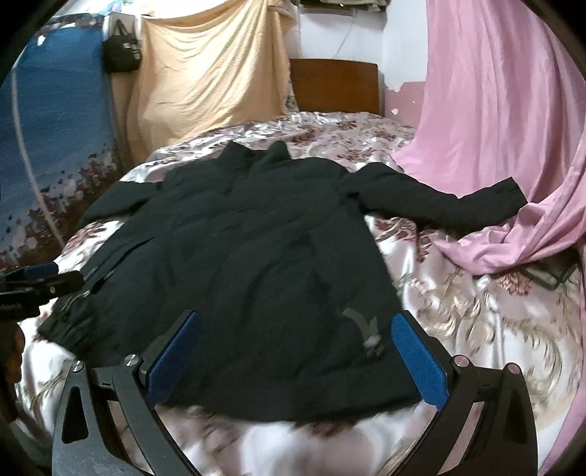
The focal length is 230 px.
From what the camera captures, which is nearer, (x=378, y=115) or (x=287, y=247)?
(x=287, y=247)

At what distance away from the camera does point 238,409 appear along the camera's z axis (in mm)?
158

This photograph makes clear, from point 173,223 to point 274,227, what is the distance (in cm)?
22.0

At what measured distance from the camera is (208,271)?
0.31 metres

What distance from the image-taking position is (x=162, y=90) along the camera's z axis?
1.08 meters

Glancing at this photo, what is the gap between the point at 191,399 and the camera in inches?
6.32

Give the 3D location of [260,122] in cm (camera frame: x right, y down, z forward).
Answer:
(-23.8, -86.2, 134.9)

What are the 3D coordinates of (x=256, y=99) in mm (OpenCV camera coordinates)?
(-268, -1042, 1299)

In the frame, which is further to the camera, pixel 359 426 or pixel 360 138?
pixel 360 138

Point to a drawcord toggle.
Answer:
(368, 331)

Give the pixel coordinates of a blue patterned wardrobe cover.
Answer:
(48,121)

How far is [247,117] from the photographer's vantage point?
128.9 centimetres

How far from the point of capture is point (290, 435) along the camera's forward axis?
137mm

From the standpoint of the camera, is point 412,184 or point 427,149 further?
point 427,149

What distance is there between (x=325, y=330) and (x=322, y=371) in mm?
42

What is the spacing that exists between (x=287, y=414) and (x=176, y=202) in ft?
1.62

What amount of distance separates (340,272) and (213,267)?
0.584 ft

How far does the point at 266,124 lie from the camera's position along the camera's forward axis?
1278 mm

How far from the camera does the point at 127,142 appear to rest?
3.853 ft
